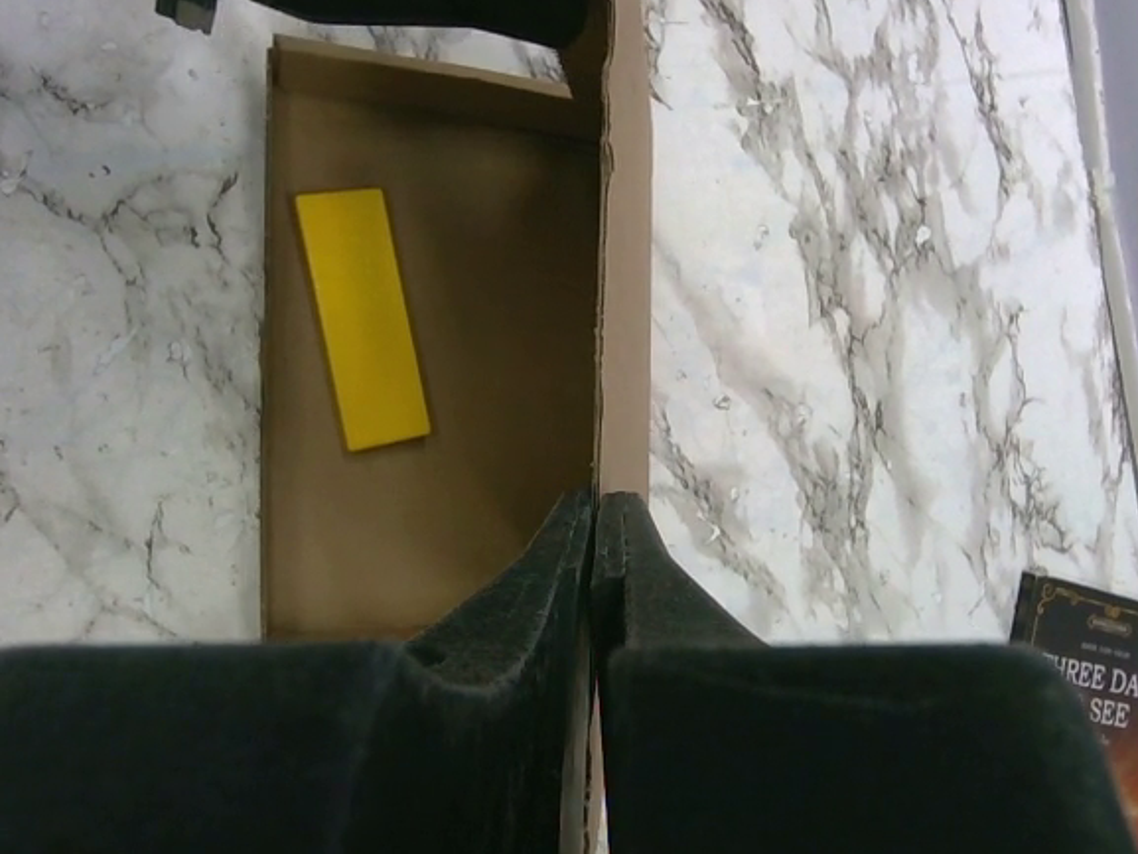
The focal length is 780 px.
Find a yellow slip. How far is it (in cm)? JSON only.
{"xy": [348, 241], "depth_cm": 27.0}
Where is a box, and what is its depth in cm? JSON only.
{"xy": [515, 178], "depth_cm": 29.3}
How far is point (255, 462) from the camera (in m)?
0.27
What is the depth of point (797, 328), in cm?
36.7
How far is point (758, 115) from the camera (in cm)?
35.6
